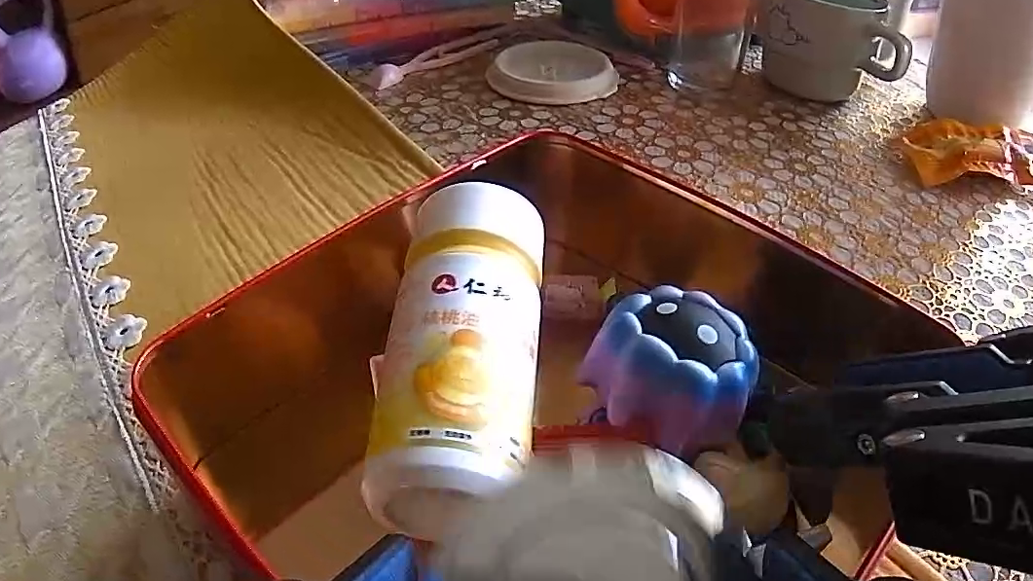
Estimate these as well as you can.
Query: Counting the white jug and the white lid, how many lie further right in the image than the white lid: none or one?
Result: One.
Query: Would light from a torch held at the white jug have to travel right or left across the picture to reach the white lid?
Result: Left.
Query: If the orange packet located at column 970, row 153 is towed to the right on screen, is it being pulled toward the white-and-yellow bottle located at column 461, row 358?
Result: No.
Query: If you spun the picture half a turn, which of the blue-purple toy or the mug would sit higher in the frame?
Result: The blue-purple toy.
Query: Rebuilding this photo as paper cutout layers, should the white jug be placed in front of the white-and-yellow bottle located at column 461, row 358?
Result: No.
Query: Scanning the photo bottom row first and moving up, which gets encountered earlier, the white lid or the white-and-yellow bottle located at column 461, row 358?
Result: The white-and-yellow bottle.
